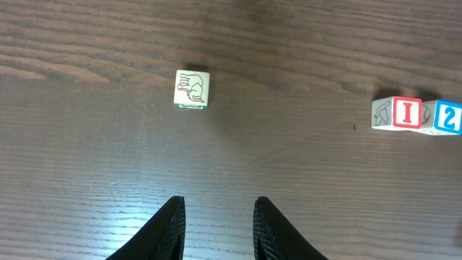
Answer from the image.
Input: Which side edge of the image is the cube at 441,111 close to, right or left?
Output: right
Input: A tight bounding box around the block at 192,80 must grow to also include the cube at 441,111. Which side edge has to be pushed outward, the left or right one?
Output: right
